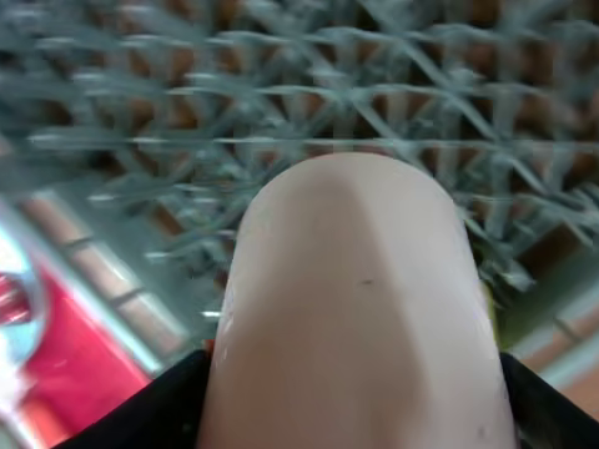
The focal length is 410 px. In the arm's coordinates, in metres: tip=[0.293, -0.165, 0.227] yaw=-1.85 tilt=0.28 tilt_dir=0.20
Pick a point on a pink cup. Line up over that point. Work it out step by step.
Pink cup: pixel (360, 293)
Going straight down, the gripper lands at: (388, 218)
Error right in the image: about 0.005 m, ignoring height (the point only appears left of the landing spot because of the viewpoint)
Error up in the image: about 0.024 m, ignoring height (the point only appears below the landing spot because of the viewpoint)
Image right, in the arm's axes = (cos(yaw), sin(yaw)) = (cos(-1.85), sin(-1.85)) = (-0.276, -0.961)
Image up, in the arm's axes = (-sin(yaw), cos(yaw)) = (0.961, -0.276)
Move = error right * image right + error up * image up = 0.005 * (-0.276, -0.961) + 0.024 * (0.961, -0.276) = (0.022, -0.011) m
New position = tip + move = (0.293, -0.165) + (0.022, -0.011) = (0.315, -0.176) m
Distance to move = sqrt(0.022^2 + (-0.011)^2) = 0.025 m
Lined up before moving (within 0.02 m)? 0.025 >= 0.02, so no
